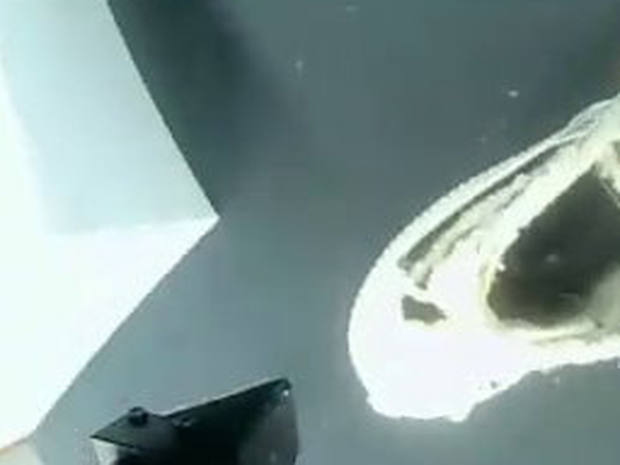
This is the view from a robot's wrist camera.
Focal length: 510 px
Looking through the camera, the spot at column 129, row 277 is about 322 mm away.
The Euclidean distance from the spot at column 366, row 1 to the spot at column 575, row 175 measures 184 mm.
The depth at the spot at column 93, row 107 is 293 mm.
